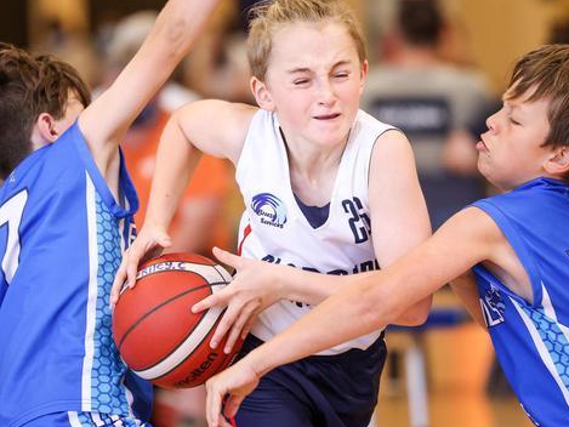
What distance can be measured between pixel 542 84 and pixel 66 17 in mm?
23260

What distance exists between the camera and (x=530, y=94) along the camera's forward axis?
5.52 metres

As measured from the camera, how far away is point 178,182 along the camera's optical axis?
251 inches

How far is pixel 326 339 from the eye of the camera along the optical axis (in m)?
5.21

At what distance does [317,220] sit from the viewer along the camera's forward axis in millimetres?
5740

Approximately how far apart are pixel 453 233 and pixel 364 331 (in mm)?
279

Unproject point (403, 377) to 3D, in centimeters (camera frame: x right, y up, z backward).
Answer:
(64, -88, -1370)

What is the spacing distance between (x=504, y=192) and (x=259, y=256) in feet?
2.03

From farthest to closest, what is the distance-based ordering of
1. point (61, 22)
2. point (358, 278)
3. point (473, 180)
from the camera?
point (61, 22) > point (473, 180) > point (358, 278)

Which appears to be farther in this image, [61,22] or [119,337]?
[61,22]

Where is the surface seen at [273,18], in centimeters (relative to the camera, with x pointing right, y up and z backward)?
(-2, 44, -581)

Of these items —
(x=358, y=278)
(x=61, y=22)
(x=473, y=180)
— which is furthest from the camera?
(x=61, y=22)

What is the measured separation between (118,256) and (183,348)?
16.6 inches

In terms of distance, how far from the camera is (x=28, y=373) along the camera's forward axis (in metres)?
5.66

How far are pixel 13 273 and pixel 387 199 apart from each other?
0.90m

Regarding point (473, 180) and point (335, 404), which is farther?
point (473, 180)

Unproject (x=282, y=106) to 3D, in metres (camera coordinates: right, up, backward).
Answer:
(-0.01, 0.24, -5.78)

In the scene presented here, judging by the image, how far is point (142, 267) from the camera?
5837 millimetres

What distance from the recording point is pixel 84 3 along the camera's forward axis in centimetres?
3279

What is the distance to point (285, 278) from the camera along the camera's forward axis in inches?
216

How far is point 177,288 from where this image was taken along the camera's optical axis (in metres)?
5.68

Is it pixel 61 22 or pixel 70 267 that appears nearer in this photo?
pixel 70 267

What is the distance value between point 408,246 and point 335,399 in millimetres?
570
